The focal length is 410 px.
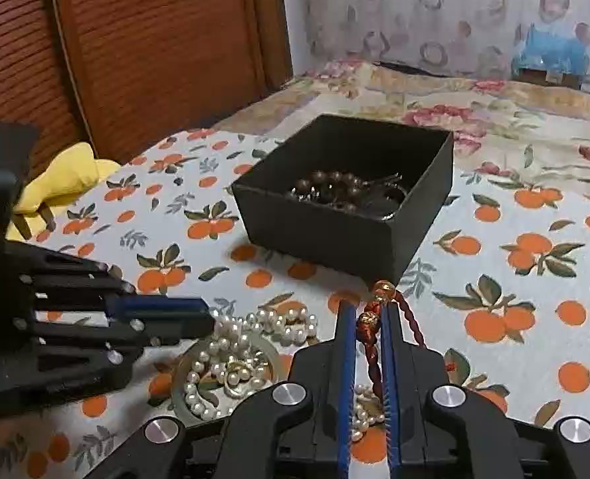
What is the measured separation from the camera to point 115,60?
0.926m

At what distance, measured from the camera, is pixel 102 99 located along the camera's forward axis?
3.058 feet

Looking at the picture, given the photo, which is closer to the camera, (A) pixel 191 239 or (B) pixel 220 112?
(A) pixel 191 239

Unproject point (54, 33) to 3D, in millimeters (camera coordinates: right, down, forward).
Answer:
(-615, -476, 784)

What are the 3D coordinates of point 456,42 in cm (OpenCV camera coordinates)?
(79.7, -101.5, 180.6)

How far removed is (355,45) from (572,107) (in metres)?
1.414

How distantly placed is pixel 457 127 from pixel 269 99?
59.7 centimetres

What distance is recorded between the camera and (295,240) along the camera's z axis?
292 mm

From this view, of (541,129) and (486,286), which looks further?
(541,129)

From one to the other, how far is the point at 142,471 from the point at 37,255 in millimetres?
199

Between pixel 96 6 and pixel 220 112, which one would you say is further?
pixel 220 112

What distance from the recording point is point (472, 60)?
1821 millimetres

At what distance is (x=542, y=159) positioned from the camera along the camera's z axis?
0.838 m

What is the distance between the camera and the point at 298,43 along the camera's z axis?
2.280m

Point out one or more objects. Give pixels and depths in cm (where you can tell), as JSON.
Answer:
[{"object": "floral cover", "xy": [537, 112], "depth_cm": 104.5}, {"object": "yellow cloth", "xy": [58, 182], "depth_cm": 68.1}, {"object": "red cord bracelet", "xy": [410, 315]}]

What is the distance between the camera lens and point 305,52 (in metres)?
2.322

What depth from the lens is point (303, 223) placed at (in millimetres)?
275

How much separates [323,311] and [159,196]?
0.248 meters
